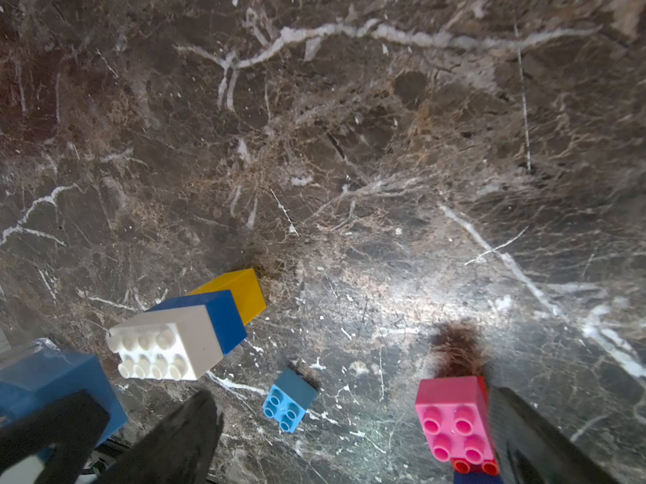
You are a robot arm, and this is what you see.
[request] How far are you from the small light blue lego brick located at (290, 397)? Measure from the fingertips. Answer in centimeters.
[reply] I estimate 14.5 cm.
